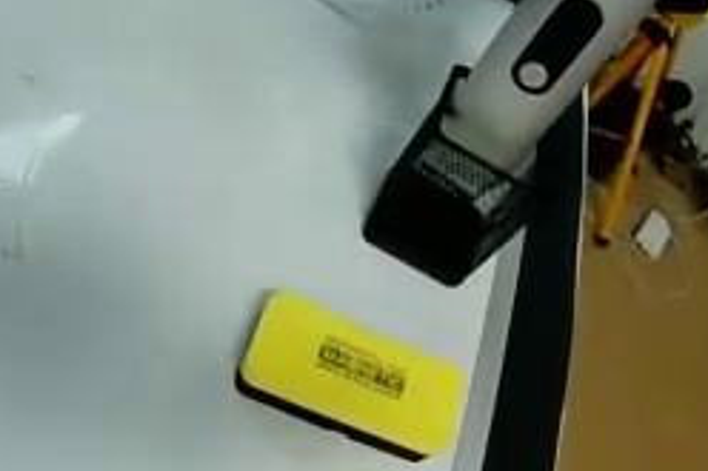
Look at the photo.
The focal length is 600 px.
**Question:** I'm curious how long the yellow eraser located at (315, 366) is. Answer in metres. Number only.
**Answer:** 0.111

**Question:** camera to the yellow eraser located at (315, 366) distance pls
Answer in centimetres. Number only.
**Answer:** 28.7

